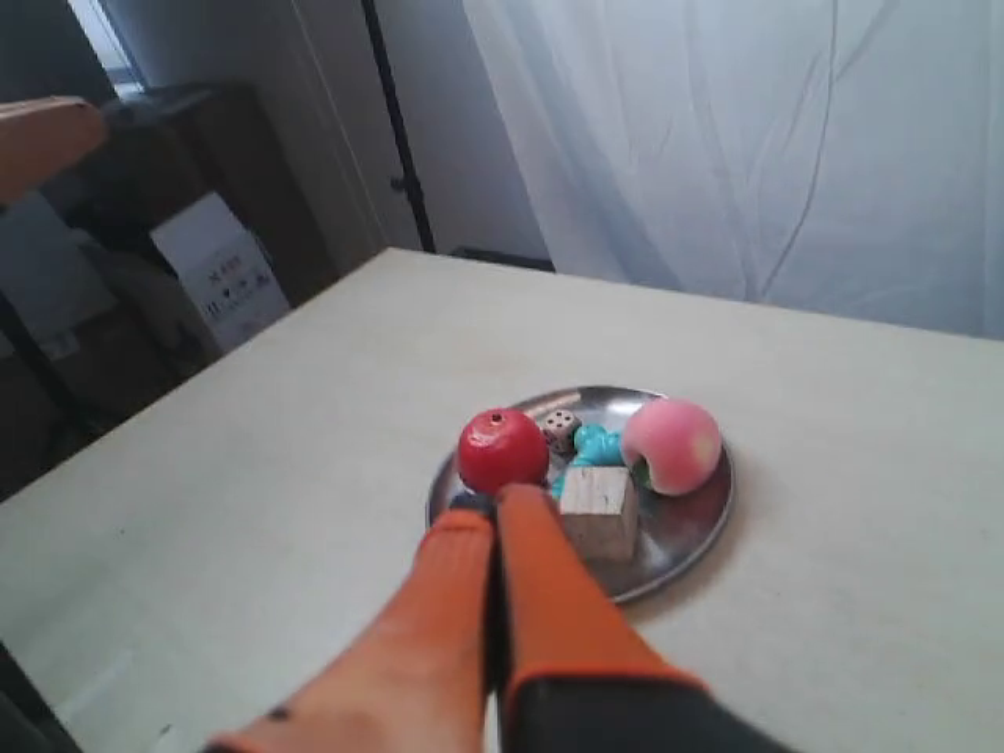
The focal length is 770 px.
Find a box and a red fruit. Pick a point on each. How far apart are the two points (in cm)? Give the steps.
Box: pixel (221, 275), depth ≈ 182.3 cm
Red fruit: pixel (502, 449), depth ≈ 65.1 cm
Difference in the image plane ≈ 70.1 cm
Depth difference = 182.3 - 65.1 = 117.2 cm
Distance = sqrt(difference in the image plane^2 + depth difference^2) = sqrt(70.1^2 + 117.2^2) = 136.6 cm
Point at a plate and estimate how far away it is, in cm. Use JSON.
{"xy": [691, 535], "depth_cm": 59.2}
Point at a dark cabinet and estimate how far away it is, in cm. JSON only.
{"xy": [237, 174], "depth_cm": 192.7}
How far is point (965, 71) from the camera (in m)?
0.71
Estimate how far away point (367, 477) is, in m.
0.77
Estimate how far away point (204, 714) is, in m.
0.58
